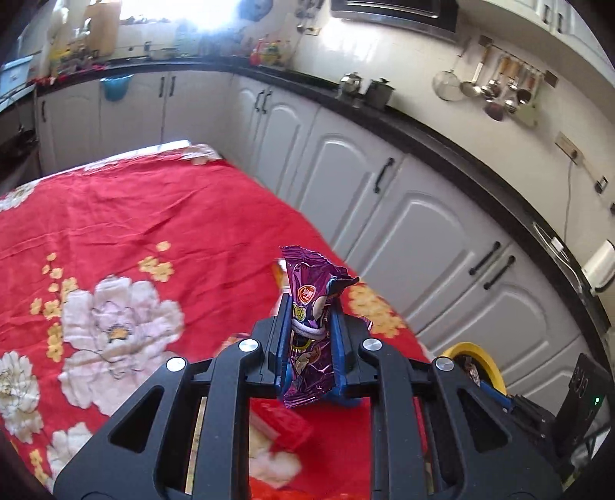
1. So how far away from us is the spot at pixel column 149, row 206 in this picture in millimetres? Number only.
308
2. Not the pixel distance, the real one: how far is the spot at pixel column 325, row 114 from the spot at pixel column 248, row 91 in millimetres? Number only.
626
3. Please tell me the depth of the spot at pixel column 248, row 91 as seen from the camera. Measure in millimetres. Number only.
1095
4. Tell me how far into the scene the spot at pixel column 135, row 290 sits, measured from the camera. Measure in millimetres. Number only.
212
